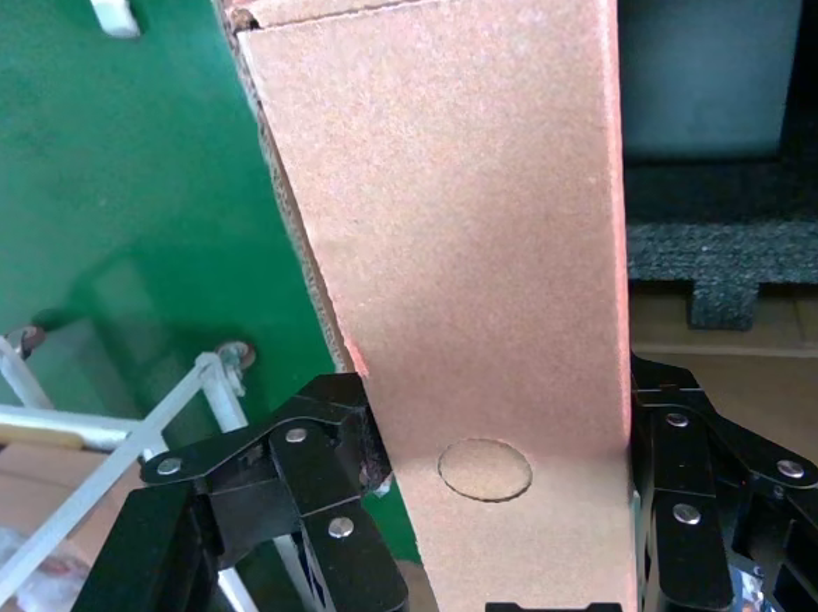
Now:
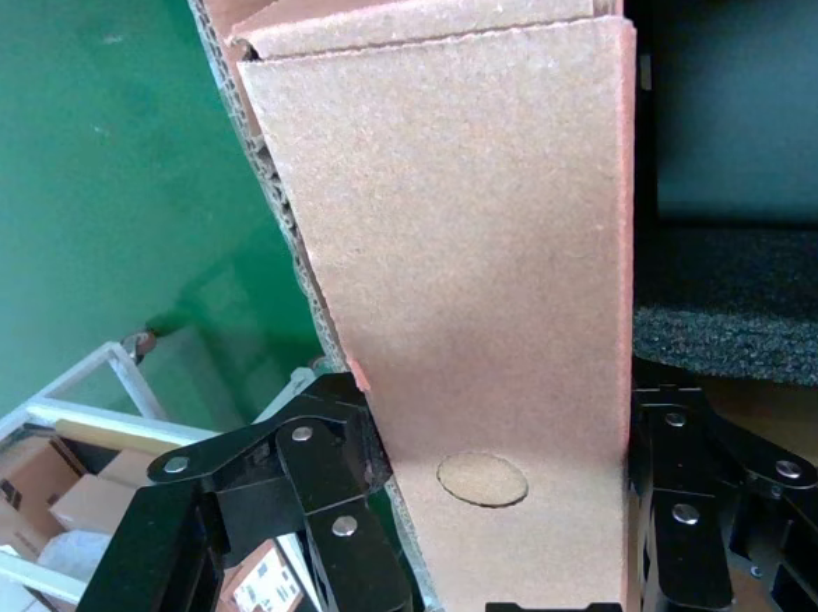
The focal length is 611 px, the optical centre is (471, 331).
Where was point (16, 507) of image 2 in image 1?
out of view
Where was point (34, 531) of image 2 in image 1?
out of view
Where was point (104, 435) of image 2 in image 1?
out of view
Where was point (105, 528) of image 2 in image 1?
out of view
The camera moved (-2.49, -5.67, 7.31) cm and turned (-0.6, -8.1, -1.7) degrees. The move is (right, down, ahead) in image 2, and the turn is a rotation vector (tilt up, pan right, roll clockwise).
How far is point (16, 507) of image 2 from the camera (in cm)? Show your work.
In image 1: out of view, so can't triangulate
Depth by eye ≈ 123.8 cm
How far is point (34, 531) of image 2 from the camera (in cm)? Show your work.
In image 1: out of view, so can't triangulate
Depth by eye ≈ 126.0 cm
